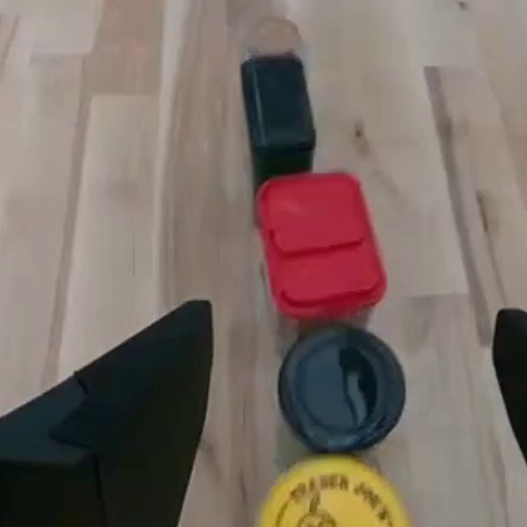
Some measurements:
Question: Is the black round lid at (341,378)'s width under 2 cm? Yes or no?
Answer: No.

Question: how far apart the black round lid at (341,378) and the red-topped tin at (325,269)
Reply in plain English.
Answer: About 5.6 cm apart.

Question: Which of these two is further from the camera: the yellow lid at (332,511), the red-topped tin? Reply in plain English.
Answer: I'd go with the red-topped tin.

